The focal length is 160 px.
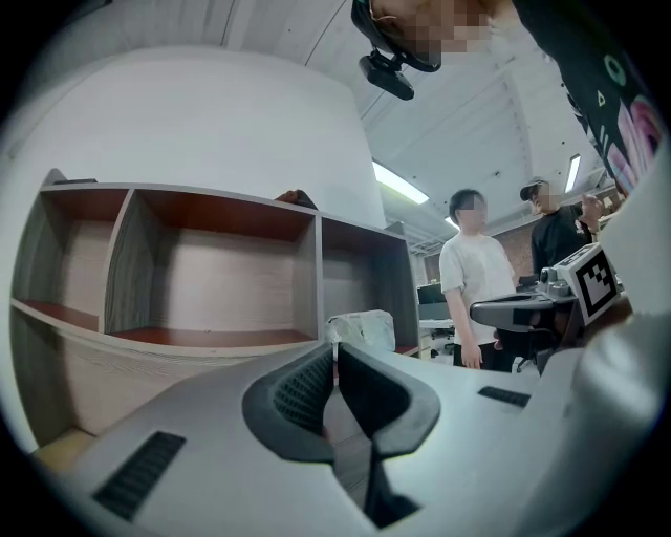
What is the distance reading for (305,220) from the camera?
0.286 meters

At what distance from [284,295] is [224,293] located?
12.6 centimetres

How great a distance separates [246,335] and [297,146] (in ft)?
1.939

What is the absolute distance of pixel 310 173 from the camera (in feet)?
1.540

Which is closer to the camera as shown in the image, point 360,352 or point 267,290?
point 360,352

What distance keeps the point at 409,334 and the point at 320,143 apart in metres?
0.727

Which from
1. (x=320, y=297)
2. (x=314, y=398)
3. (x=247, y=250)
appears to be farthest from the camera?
(x=247, y=250)

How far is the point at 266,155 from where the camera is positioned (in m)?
0.399

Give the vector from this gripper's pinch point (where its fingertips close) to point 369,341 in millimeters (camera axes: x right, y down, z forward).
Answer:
(58, 96, 187)

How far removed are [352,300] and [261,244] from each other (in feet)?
0.903

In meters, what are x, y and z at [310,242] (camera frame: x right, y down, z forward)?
(-0.046, -0.043, 0.279)

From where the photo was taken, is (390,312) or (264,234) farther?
(390,312)

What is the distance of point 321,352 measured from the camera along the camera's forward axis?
9.1cm

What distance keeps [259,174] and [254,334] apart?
1.307ft

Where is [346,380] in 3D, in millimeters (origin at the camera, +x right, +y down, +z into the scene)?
(7, 74, 91)

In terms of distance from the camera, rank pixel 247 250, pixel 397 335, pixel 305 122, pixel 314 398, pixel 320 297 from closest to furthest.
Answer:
pixel 314 398 < pixel 320 297 < pixel 247 250 < pixel 397 335 < pixel 305 122

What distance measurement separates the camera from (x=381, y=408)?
0.204 ft

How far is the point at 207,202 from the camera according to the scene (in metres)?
0.200

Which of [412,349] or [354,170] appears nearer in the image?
[412,349]

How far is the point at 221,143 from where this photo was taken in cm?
33.0

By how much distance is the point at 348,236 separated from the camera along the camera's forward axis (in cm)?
36.3

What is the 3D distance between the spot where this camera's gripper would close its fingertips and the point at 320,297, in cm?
13.5

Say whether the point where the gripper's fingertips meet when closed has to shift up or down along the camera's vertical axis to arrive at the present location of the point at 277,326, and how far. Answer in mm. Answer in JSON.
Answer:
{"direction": "down", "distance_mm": 75}

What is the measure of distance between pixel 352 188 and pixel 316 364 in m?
0.595

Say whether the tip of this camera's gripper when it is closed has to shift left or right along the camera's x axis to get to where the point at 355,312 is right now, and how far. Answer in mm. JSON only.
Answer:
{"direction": "right", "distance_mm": 46}

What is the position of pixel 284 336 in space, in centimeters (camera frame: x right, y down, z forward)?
(-9.0, 12.0, 25.5)

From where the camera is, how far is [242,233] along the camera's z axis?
310mm
